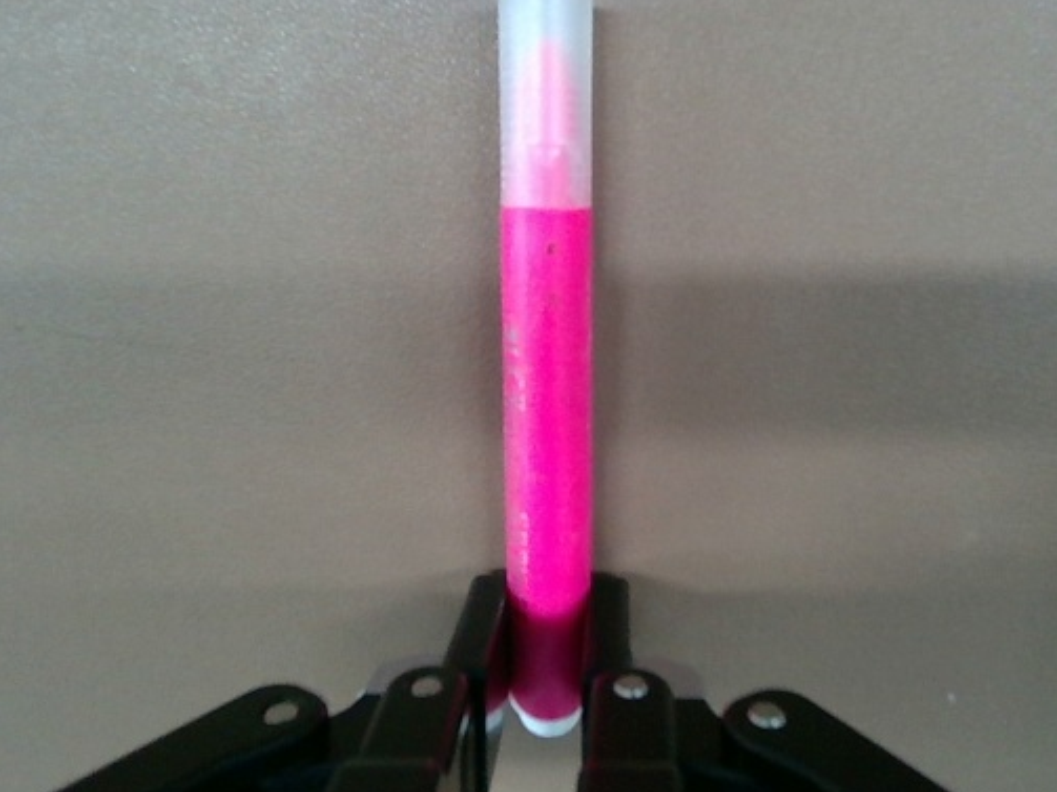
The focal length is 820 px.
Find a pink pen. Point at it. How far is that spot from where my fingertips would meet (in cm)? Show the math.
Where the fingertips would meet: pixel (554, 631), depth ≈ 16.4 cm
Pink pen: pixel (545, 11), depth ≈ 12.5 cm
Ahead = object depth - fingertip depth = 12.5 - 16.4 = -3.9 cm
Right of the fingertips ≈ 0.1 cm
Down from the fingertips ≈ -11.0 cm
Straight-line distance = √(ahead² + right² + down²) = √((-3.9)² + 0.1² + (-11.0)²) = 11.7 cm
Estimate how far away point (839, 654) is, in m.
0.160
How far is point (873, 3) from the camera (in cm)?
13.7
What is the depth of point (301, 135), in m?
0.143
